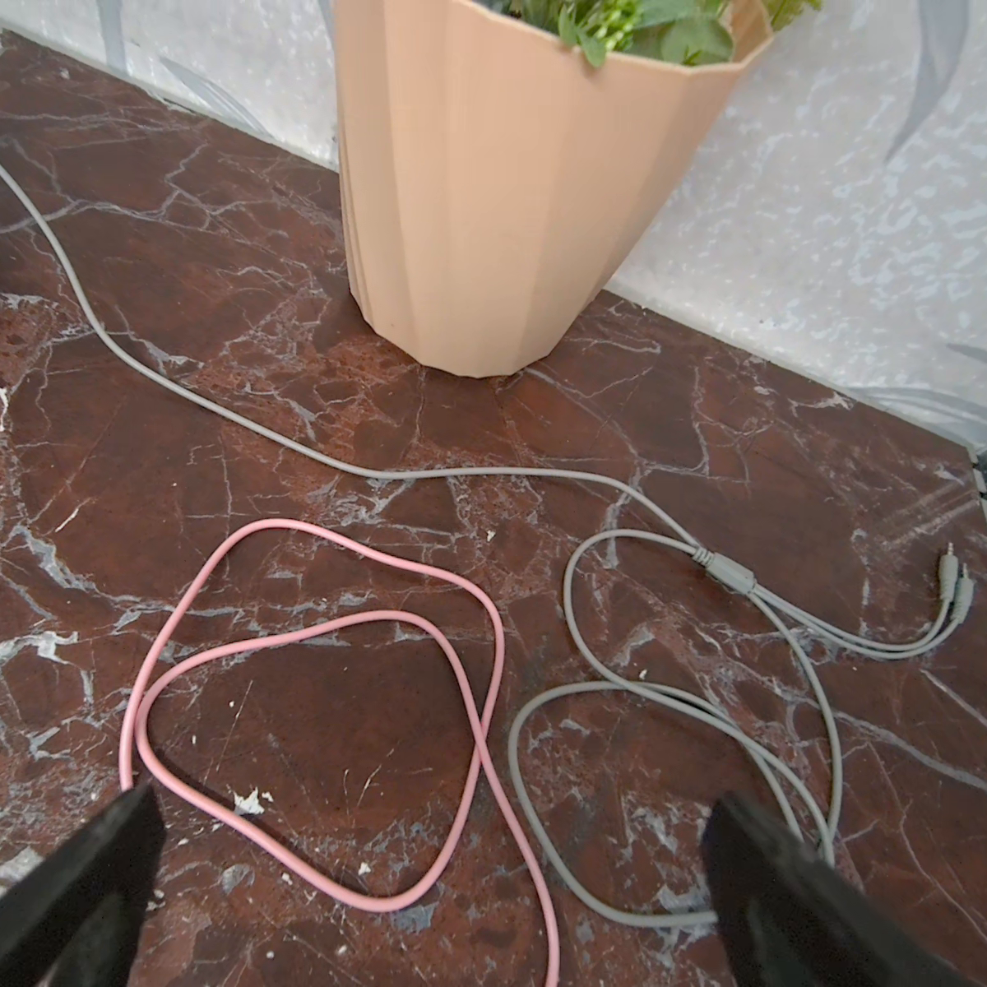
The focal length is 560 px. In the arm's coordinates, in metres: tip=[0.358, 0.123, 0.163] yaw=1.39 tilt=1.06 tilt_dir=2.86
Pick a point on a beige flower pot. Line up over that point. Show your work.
Beige flower pot: at (514, 155)
Going straight down, the gripper lands at: (346, 857)
Error right in the picture ≈ 0.039 m
Error up in the picture ≈ 0.221 m
Picture right, in the arm's axes = (cos(yaw), sin(yaw)) = (cos(1.39), sin(1.39)) = (0.180, 0.984)
Picture up, in the arm's axes = (-sin(yaw), cos(yaw)) = (-0.984, 0.180)
Move = error right × picture right + error up × picture up = 0.039 × (0.180, 0.984) + 0.221 × (-0.984, 0.180) = (-0.210, 0.078) m
Target = tip + move = (0.358, 0.123) + (-0.210, 0.078) = (0.148, 0.201) m
Length of the move = √((-0.210)² + 0.078²) = 0.224 m
Lined up before moving (within 0.02 m)? 0.224 ≥ 0.02, so no
